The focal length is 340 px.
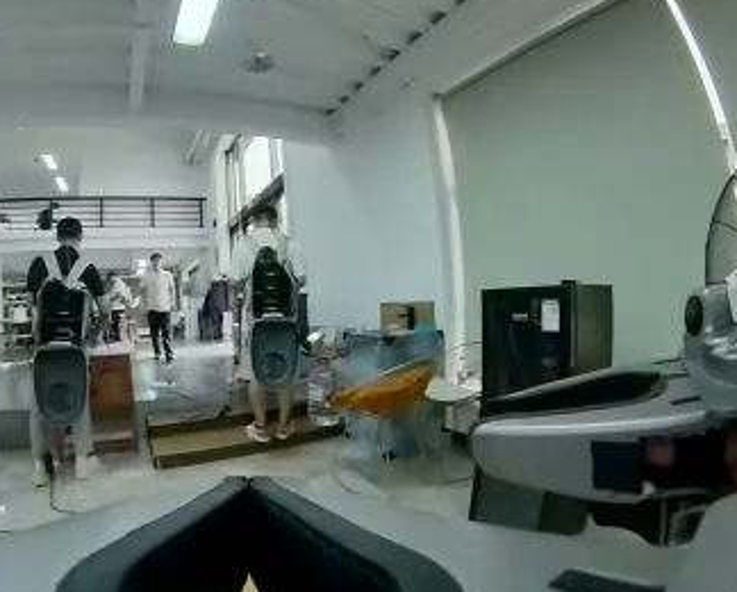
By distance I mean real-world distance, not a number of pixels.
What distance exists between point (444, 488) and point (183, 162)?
15.256 feet

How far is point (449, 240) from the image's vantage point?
8.003 feet

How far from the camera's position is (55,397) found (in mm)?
1248

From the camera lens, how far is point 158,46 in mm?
1646

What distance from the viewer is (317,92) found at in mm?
2687

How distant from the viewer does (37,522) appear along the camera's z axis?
0.855 meters

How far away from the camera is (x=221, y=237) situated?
14.335 ft

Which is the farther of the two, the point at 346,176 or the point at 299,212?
the point at 299,212

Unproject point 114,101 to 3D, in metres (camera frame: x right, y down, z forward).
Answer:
(-1.746, -1.521, 1.863)

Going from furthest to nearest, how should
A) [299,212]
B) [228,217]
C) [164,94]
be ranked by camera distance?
[228,217] > [299,212] > [164,94]

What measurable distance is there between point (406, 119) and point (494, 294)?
1763mm

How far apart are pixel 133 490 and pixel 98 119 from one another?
2.557 m

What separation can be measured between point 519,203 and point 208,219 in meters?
3.770

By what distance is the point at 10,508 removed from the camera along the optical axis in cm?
85.2

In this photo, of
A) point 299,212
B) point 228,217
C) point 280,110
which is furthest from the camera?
point 228,217

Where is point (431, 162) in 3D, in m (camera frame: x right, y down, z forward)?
(0.461, -0.910, 2.411)

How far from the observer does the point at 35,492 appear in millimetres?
1034

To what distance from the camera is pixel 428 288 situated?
2493 mm

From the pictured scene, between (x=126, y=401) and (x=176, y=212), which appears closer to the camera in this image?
(x=126, y=401)

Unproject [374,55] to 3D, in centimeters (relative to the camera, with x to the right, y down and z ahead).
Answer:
(14.7, -174.3, 231.6)

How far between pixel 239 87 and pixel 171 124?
24.68 inches

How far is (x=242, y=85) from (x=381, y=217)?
153.7cm
